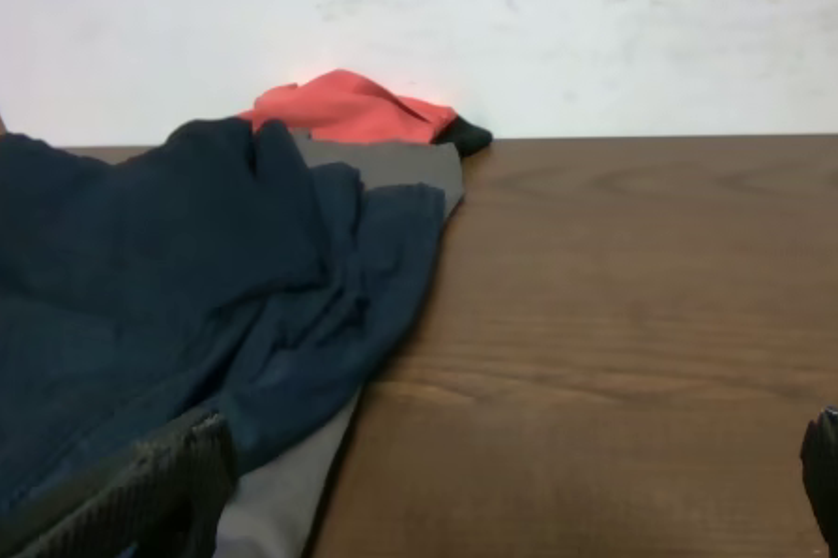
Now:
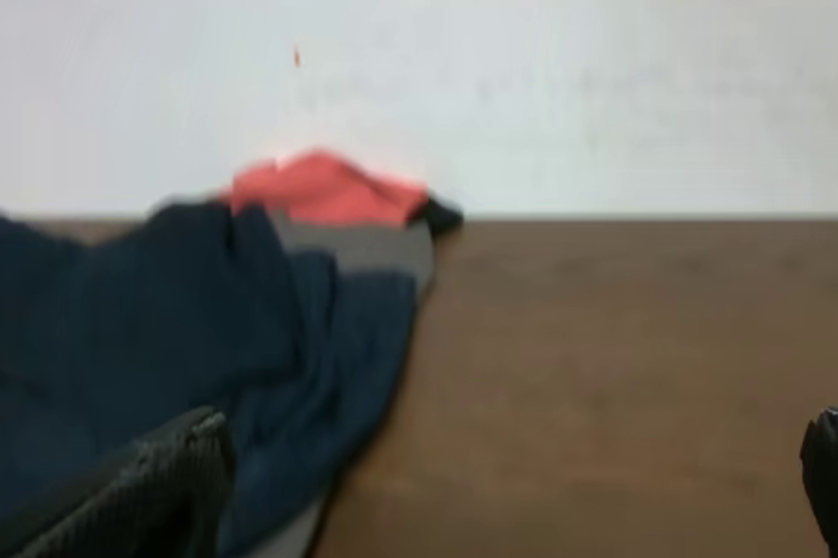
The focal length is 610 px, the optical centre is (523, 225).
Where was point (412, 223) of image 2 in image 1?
[439, 142]
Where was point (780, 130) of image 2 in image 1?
[832, 37]
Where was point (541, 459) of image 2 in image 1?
[578, 371]
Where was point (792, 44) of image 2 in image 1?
out of view
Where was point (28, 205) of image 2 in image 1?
[53, 131]
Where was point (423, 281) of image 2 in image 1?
[452, 199]
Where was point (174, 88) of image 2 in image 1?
[189, 4]
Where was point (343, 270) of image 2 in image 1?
[368, 184]
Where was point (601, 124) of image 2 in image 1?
[637, 34]
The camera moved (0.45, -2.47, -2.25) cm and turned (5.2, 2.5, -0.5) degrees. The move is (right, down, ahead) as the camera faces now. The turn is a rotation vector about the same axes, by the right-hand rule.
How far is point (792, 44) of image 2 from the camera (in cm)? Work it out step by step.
Match in image 1: out of view, so can't triangulate
Estimated depth ≈ 57.4 cm
